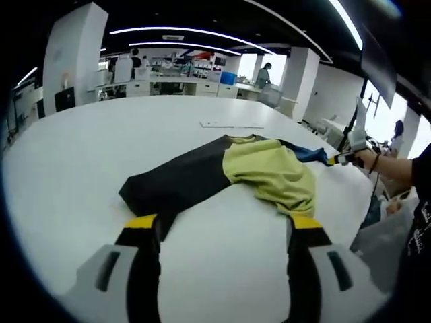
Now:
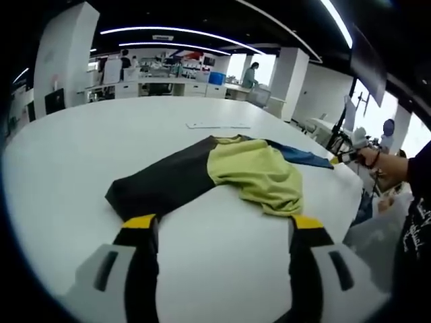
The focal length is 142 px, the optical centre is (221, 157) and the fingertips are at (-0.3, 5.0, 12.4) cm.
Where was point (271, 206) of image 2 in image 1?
[285, 206]
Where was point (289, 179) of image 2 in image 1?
[303, 179]
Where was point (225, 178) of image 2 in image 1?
[240, 177]
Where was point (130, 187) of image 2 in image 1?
[145, 184]
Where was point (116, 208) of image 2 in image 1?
[130, 205]
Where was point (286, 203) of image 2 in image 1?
[300, 203]
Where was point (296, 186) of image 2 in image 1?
[309, 186]
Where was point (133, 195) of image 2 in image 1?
[147, 192]
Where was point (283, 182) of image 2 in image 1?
[297, 182]
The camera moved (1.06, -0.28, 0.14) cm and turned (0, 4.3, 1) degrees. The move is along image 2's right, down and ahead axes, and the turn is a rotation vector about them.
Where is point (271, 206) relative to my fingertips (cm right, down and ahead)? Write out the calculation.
In image 1: (285, 206)
Lens distortion: too large to triangulate
Depth by eye ~ 25.9 cm
Right of the camera ~ 9.9 cm
Down from the camera ~ 9.8 cm
Offset = (right, down, depth) - fingertips = (9.9, 9.8, 25.9) - (-0.3, 5.0, 12.4) = (10.2, 4.8, 13.5) cm
Between the fingers? no
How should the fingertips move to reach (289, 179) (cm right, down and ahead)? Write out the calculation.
In image 1: (303, 179)
Lens distortion: too large to triangulate
Depth by eye ~ 31.6 cm
Right of the camera ~ 16.7 cm
Down from the camera ~ 5.3 cm
Offset = (right, down, depth) - fingertips = (16.7, 5.3, 31.6) - (-0.3, 5.0, 12.4) = (17.0, 0.3, 19.2) cm
Between the fingers? no
